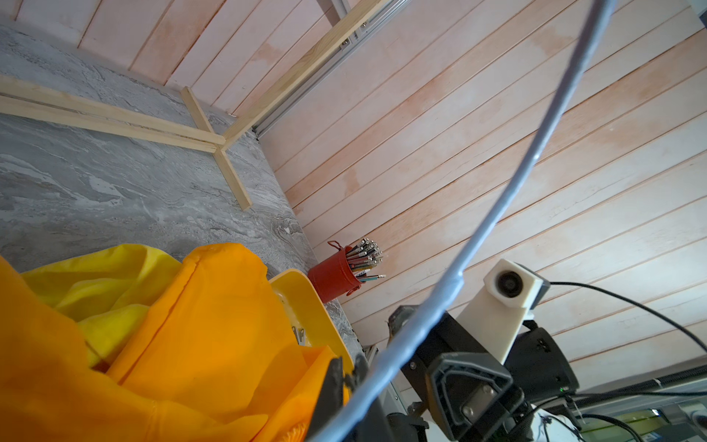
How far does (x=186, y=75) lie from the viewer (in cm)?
52.1

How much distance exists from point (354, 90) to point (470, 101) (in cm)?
30.6

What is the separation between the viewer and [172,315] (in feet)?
0.575

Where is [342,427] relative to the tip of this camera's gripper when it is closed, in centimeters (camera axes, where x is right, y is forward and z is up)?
(-0.1, -3.3, 0.3)

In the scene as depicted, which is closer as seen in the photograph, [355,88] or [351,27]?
[351,27]

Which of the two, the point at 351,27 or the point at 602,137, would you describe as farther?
the point at 602,137

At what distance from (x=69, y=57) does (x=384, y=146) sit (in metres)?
0.601

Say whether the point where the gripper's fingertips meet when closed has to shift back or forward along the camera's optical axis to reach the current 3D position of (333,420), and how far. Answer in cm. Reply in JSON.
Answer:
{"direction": "back", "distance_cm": 3.0}

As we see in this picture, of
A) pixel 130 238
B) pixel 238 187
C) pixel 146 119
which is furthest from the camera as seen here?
pixel 238 187

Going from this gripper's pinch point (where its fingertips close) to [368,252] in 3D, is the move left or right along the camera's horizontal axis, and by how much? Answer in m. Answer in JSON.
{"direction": "right", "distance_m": 0.046}

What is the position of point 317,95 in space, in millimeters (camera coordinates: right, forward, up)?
(-87, 724, 356)

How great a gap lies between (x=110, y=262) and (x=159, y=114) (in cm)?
36.0

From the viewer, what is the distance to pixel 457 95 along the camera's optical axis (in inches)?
24.71

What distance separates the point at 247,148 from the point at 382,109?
37.4cm

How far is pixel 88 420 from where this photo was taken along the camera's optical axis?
11.4 centimetres

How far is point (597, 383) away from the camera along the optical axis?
0.587 metres

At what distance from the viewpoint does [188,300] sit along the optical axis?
0.190 meters

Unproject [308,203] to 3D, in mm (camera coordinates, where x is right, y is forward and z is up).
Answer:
(-120, 763, 65)

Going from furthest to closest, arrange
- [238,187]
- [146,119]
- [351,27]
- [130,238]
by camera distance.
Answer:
[238,187] > [351,27] > [146,119] > [130,238]

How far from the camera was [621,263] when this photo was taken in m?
0.558

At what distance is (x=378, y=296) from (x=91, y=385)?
2.171ft

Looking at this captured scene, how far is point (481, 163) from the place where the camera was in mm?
627

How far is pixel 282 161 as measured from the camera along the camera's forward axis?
77.2 cm

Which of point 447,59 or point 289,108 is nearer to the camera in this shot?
point 447,59

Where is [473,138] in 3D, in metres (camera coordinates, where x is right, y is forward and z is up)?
(0.319, 0.627, 0.208)

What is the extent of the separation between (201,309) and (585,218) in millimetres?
770

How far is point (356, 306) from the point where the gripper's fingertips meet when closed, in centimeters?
68.0
